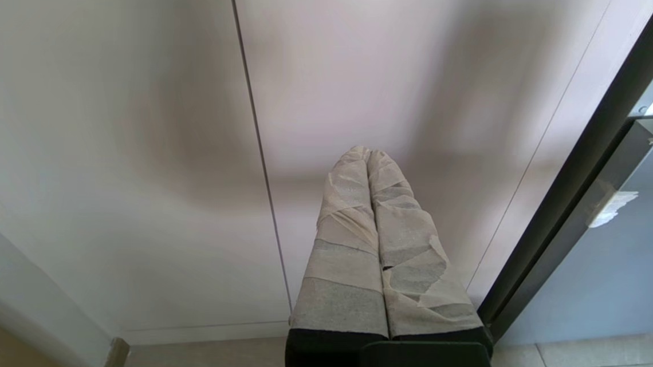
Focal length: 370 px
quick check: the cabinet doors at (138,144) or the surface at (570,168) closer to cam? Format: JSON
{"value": "cabinet doors at (138,144)"}
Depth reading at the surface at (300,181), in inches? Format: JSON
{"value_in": 24.8}
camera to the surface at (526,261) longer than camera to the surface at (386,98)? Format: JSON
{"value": true}
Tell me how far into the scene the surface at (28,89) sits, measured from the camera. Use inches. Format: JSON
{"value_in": 18.4}
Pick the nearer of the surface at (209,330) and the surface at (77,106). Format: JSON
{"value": "surface at (77,106)"}
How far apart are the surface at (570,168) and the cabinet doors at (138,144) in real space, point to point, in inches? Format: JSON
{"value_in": 29.5}
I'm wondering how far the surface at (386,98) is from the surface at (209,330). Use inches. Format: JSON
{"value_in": 33.4}
